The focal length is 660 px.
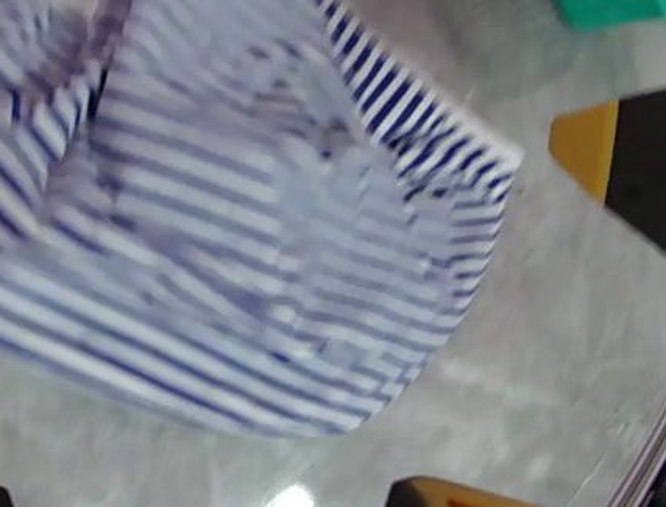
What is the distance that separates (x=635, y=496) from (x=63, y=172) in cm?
53.3

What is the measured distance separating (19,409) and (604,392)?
0.415 m

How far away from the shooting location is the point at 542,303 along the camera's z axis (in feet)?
1.365

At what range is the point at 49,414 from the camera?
0.214 meters

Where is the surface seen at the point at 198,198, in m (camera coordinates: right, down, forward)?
(-0.045, -0.018, 0.217)

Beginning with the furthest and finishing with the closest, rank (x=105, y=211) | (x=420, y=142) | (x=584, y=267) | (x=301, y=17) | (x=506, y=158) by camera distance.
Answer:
(x=584, y=267)
(x=506, y=158)
(x=420, y=142)
(x=301, y=17)
(x=105, y=211)

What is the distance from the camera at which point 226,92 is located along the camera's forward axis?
0.232m

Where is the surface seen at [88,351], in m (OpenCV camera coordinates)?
(-0.081, 0.034, 0.208)

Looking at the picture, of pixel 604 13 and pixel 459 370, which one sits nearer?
pixel 459 370

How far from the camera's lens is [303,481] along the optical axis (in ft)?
0.921

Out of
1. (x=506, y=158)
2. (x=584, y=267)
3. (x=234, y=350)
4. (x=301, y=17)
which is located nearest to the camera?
(x=234, y=350)

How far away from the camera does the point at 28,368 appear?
0.212 meters

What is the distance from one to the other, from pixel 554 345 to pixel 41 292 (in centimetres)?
33.8

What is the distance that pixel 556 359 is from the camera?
1.377 ft

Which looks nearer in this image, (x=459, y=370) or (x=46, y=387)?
(x=46, y=387)

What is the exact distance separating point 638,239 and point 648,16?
0.642 ft

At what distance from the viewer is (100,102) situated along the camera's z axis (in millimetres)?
209

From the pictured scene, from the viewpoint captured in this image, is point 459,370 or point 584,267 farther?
point 584,267

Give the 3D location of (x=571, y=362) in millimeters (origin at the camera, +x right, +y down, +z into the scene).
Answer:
(171, 79, 434)

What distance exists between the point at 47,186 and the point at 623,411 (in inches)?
18.48

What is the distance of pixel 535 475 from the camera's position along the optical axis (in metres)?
0.395

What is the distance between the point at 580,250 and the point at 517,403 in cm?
13.6

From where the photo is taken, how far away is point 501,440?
0.373 meters
